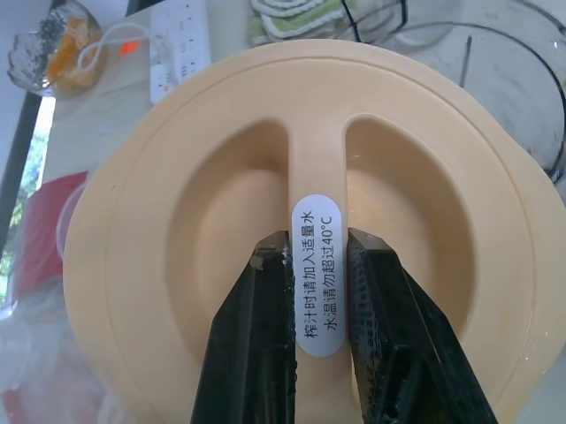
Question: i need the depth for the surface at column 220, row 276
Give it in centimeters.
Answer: Somewhere near 11.8 cm.

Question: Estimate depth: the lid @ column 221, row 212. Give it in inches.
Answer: Depth: 4.8 in.

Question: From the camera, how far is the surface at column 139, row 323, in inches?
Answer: Estimated at 3.8 in.

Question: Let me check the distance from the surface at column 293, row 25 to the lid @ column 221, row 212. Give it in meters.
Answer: My estimate is 0.376 m.

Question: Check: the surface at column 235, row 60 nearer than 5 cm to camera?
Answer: no

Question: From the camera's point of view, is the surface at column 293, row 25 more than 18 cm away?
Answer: yes

